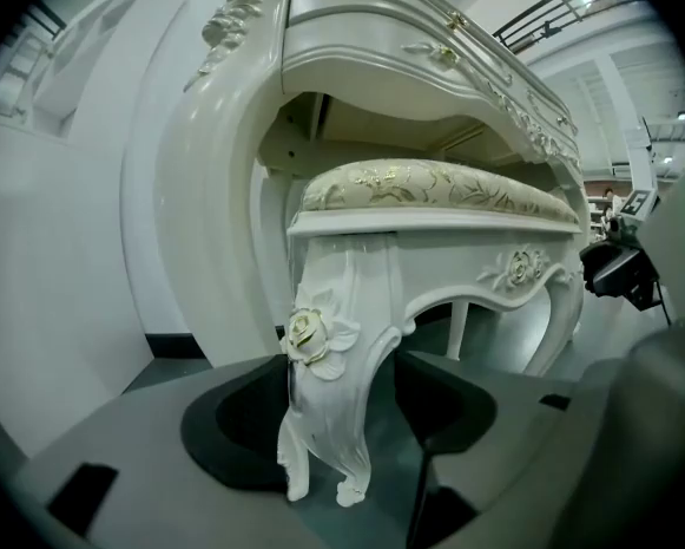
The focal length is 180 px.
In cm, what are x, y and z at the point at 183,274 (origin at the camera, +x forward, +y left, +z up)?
(9.6, 10.7, 0.0)

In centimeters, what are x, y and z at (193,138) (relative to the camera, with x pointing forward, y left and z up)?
(7.5, 9.4, 8.6)

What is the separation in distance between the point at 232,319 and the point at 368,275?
9.4 centimetres

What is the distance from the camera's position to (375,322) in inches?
3.00

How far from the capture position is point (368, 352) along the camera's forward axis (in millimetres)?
73

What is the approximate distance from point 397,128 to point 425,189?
0.406 m

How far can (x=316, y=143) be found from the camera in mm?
384

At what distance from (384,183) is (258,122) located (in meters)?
0.111

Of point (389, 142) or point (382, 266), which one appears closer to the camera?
point (382, 266)

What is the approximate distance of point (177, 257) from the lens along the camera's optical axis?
93 mm

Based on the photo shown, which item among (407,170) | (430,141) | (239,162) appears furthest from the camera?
(430,141)

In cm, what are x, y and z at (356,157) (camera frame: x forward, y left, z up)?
(42.9, -3.9, 31.6)

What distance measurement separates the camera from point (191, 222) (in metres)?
0.087

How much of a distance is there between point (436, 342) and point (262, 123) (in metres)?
0.654

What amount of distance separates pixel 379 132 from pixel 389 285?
0.455 m

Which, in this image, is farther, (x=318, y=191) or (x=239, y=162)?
(x=239, y=162)

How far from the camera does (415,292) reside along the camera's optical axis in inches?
3.43

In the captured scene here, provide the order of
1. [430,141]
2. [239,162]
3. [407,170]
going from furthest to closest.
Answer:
[430,141]
[239,162]
[407,170]

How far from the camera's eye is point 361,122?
31.4 centimetres

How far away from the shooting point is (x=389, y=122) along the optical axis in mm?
313

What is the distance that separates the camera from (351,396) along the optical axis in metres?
0.069

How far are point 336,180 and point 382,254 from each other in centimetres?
3.9

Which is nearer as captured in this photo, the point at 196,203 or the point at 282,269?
the point at 196,203
